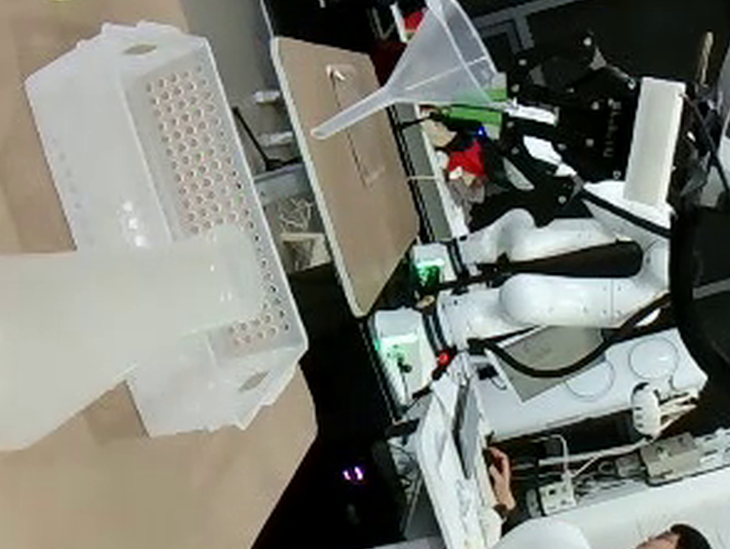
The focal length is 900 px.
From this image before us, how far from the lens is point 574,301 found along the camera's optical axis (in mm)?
1928

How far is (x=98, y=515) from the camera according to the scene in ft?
1.739

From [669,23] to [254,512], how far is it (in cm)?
421.5

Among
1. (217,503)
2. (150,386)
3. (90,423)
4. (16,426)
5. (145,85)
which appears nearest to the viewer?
(16,426)

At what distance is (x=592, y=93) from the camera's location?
59.5cm

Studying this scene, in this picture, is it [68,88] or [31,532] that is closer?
[31,532]

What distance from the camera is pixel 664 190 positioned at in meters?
0.501

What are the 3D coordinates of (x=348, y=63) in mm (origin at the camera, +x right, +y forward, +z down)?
(-51, 2377, -566)

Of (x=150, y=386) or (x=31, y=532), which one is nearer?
(x=31, y=532)

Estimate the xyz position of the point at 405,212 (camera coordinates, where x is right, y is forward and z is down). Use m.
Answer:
(0.119, 2.665, -0.184)

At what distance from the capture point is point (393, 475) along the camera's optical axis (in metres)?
2.840

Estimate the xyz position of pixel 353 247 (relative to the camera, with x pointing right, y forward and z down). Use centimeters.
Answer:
(-2.5, 193.7, -5.9)

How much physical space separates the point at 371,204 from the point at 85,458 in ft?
5.692

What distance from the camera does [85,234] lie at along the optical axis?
598mm

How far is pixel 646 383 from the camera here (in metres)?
3.274

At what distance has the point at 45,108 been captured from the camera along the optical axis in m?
0.586

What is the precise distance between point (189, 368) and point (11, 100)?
0.218 meters

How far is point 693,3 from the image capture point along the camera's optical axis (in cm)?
429.6

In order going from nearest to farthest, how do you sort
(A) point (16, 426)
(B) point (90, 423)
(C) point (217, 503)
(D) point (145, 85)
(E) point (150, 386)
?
(A) point (16, 426) → (B) point (90, 423) → (E) point (150, 386) → (C) point (217, 503) → (D) point (145, 85)

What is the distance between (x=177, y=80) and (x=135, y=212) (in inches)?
8.75

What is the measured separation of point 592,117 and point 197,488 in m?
0.399

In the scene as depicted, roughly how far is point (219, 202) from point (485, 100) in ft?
0.883

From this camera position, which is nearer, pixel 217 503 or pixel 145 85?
pixel 217 503
